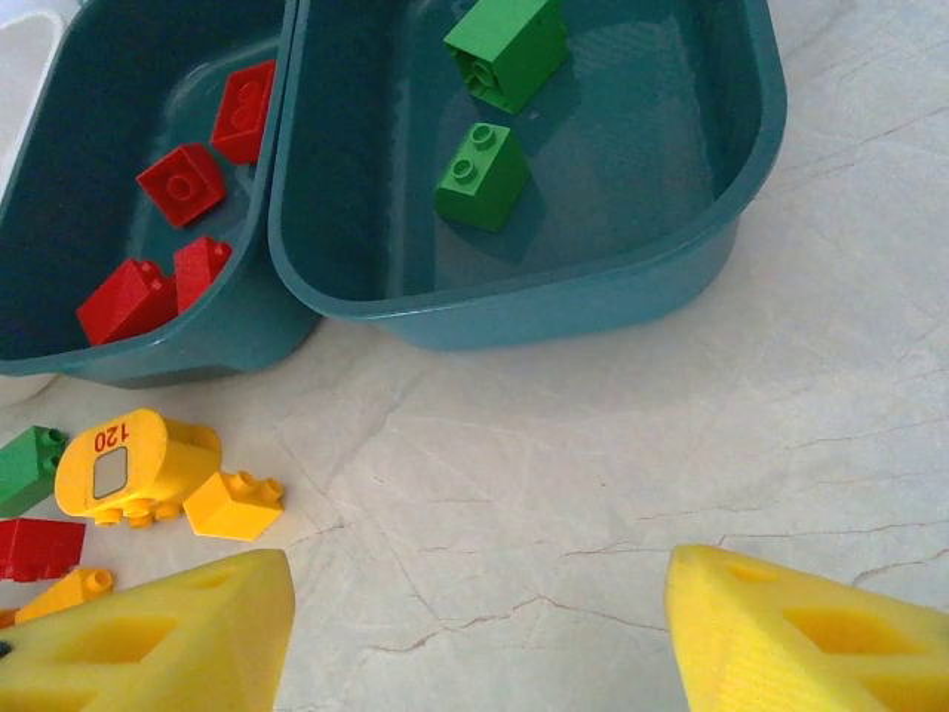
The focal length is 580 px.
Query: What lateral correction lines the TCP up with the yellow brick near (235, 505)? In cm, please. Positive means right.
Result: -8.9
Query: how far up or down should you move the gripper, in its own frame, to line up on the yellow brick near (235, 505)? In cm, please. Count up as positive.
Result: -7.2
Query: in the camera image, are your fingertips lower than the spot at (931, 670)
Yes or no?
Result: no
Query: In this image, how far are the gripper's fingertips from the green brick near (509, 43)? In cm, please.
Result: 21.8
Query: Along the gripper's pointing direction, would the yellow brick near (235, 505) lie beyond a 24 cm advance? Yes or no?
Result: no
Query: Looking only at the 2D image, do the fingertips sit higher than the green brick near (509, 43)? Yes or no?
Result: no
